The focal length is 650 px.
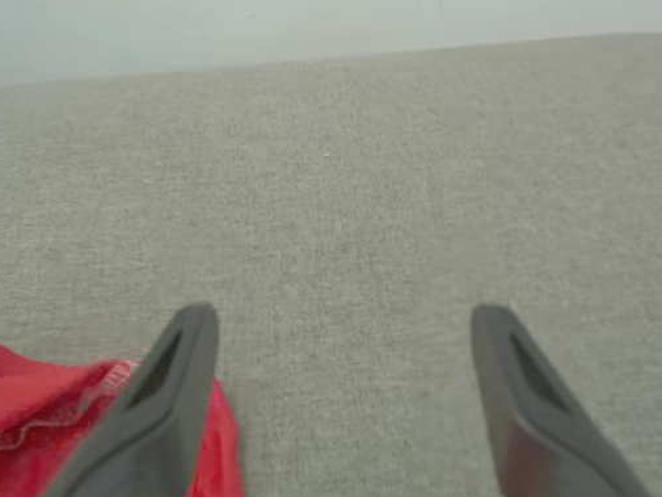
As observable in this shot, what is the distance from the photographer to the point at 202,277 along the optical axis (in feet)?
0.782

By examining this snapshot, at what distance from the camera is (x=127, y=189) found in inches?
11.25

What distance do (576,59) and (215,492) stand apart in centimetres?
32.1

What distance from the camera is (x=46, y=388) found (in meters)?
0.174

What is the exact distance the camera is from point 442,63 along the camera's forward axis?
1.248 feet

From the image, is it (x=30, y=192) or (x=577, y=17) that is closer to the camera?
(x=30, y=192)

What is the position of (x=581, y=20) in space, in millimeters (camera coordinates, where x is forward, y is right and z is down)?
(551, 213, -194)

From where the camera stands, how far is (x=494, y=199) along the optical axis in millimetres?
266

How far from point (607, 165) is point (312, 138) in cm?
13.5

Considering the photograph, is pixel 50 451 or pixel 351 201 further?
pixel 351 201

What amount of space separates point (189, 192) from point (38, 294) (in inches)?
3.02

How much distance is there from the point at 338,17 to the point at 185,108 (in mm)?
237

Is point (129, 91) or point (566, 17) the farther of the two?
point (566, 17)

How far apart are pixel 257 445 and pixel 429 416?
0.169 feet

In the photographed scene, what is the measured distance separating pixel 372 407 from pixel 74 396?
0.283 ft

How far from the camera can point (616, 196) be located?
0.265m

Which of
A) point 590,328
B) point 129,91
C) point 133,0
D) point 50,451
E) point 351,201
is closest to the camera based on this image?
point 50,451

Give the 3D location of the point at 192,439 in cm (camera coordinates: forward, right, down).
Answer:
(8.7, -1.9, 2.6)

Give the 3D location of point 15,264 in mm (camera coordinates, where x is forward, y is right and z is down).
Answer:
(251, -124, 6)

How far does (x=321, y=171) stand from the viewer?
0.949 ft

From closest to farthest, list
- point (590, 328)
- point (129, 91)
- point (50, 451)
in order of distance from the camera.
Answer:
point (50, 451) < point (590, 328) < point (129, 91)

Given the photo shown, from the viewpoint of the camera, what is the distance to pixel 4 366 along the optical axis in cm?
18.9

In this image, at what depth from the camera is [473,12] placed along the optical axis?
544 millimetres
